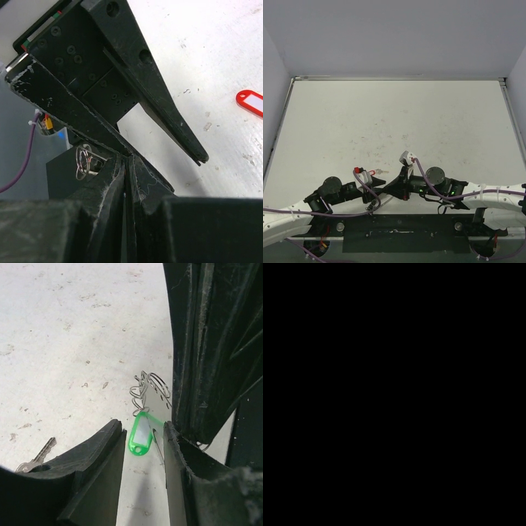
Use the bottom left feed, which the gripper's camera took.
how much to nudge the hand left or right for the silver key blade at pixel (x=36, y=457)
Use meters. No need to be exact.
left by 0.11 meters
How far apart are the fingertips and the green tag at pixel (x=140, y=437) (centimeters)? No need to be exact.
approximately 11 centimeters
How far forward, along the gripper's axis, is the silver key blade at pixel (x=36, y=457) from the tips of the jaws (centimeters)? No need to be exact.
approximately 2 centimeters
